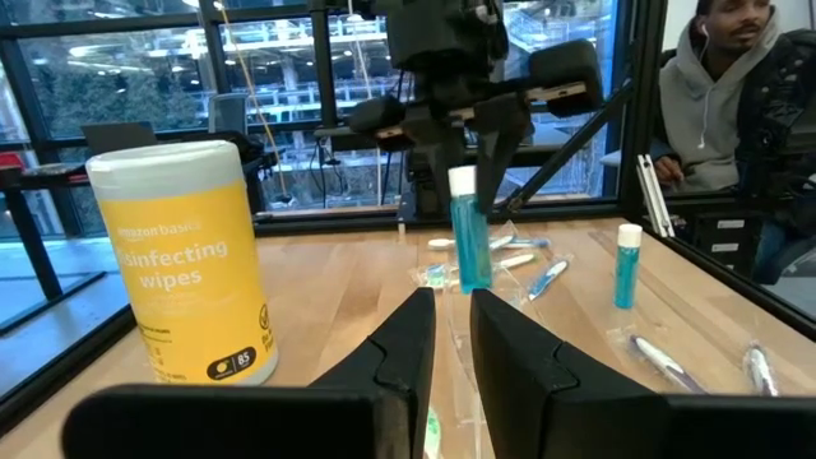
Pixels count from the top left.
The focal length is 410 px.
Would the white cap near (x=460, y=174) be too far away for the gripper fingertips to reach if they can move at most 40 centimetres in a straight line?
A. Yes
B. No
B.
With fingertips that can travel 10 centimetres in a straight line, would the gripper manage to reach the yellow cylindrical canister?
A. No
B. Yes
A.
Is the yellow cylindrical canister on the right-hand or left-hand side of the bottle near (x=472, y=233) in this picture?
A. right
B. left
B.
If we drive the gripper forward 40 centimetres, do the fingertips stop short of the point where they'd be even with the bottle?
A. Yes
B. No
B.
